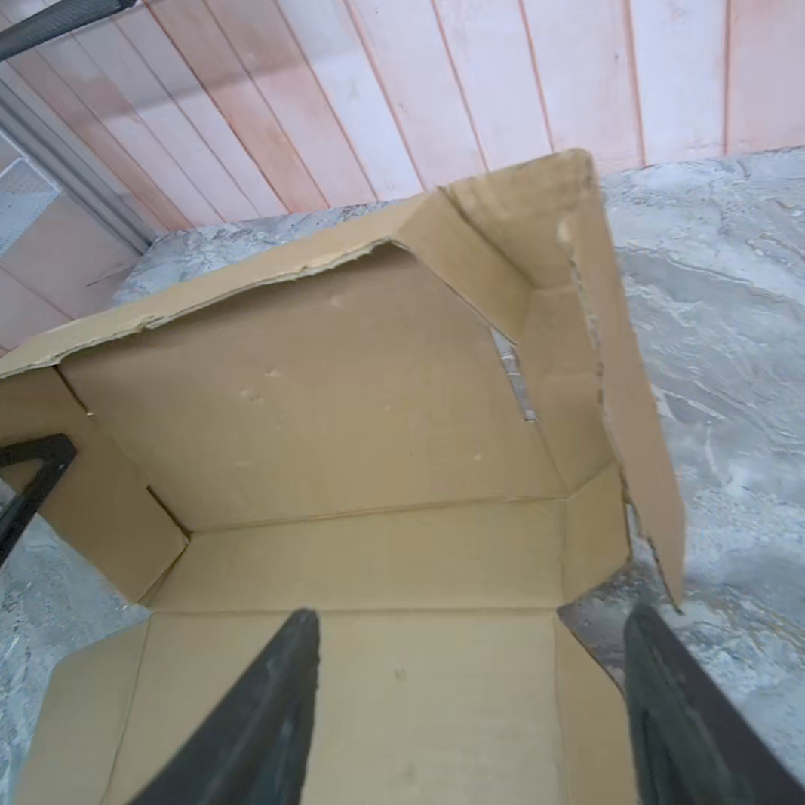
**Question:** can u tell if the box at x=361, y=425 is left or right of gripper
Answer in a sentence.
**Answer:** Pretty sure it's left.

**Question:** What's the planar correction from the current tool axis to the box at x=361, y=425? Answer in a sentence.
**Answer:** Move 5.4 cm left and 6.8 cm down.

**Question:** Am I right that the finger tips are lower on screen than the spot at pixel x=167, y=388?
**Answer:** Yes.

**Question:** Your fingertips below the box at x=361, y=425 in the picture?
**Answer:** Yes.

